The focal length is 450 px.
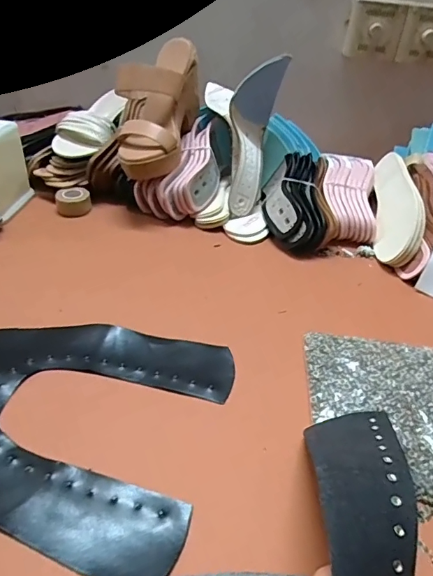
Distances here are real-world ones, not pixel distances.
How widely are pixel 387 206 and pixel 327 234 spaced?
0.402ft

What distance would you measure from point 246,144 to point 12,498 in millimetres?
544

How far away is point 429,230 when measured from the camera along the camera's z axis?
624 millimetres

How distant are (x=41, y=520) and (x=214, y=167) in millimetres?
539

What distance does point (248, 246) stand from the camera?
25.41 inches

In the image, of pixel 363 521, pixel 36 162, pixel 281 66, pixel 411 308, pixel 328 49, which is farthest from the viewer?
pixel 328 49

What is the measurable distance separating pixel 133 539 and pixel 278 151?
1.891ft

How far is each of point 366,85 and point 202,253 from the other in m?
0.49

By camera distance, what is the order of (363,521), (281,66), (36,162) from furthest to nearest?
(36,162) > (281,66) > (363,521)

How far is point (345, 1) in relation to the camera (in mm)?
750

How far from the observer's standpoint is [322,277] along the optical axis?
0.61m

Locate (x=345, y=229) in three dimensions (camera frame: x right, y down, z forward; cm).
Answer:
(18.3, -8.4, 64.6)

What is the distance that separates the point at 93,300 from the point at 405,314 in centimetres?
37.1

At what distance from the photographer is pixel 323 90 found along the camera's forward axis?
855 millimetres

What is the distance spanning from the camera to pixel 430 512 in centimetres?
34.7

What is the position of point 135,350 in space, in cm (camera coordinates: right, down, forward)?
(-8.1, 6.2, 45.3)

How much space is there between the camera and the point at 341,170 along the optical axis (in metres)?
0.71

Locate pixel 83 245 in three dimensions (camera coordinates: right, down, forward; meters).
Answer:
(-0.177, -0.056, 0.605)

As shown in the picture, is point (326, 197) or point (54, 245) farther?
point (326, 197)

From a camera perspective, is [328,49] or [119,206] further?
[328,49]

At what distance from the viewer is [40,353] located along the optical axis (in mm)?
444

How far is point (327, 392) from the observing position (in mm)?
424

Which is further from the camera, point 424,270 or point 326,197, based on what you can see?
point 326,197
